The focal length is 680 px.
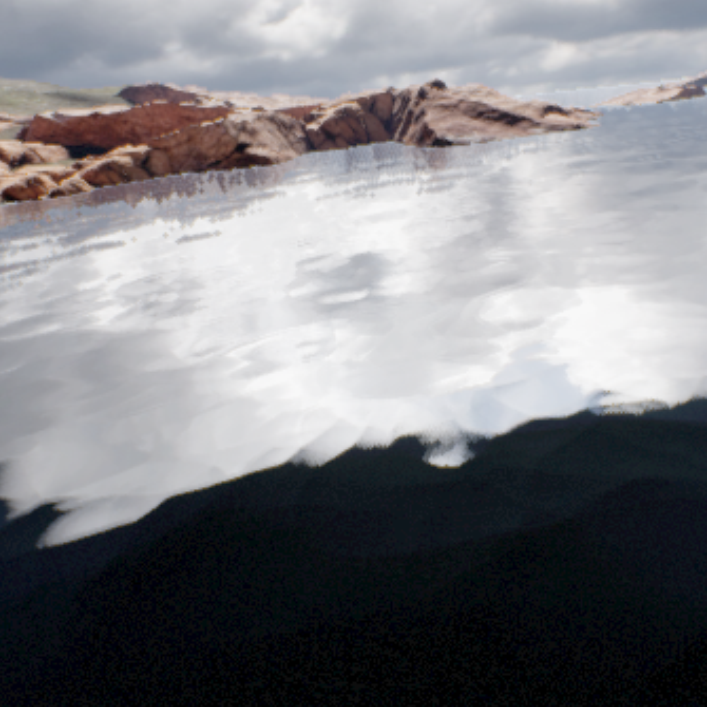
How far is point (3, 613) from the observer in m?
13.6

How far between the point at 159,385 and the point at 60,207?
66106 millimetres

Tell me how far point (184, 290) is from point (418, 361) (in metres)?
17.6

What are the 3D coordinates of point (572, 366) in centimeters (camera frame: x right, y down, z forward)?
(681, 38, 2061)

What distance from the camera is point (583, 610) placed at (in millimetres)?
11495

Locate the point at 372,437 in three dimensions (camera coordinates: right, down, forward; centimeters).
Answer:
(53, 220, 1807)

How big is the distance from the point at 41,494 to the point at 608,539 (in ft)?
44.2

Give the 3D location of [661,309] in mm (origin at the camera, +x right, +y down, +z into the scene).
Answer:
(11476, -1651, 24436)

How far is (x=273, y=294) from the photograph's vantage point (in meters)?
32.9

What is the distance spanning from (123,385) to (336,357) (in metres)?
7.42

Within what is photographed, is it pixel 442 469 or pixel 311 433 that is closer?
pixel 442 469

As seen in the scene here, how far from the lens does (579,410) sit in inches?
704

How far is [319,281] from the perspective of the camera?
3414 cm

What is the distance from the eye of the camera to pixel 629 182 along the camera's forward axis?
5215 cm

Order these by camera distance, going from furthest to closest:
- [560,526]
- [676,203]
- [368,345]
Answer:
[676,203], [368,345], [560,526]

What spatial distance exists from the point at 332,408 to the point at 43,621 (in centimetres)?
913

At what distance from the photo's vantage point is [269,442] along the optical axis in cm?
1863

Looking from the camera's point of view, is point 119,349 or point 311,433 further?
point 119,349

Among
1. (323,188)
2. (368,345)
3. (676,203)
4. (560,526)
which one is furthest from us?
(323,188)

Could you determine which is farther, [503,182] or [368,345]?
[503,182]

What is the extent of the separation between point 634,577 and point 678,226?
29574 mm

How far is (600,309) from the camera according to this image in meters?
25.2

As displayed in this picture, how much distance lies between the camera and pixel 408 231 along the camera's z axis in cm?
4376
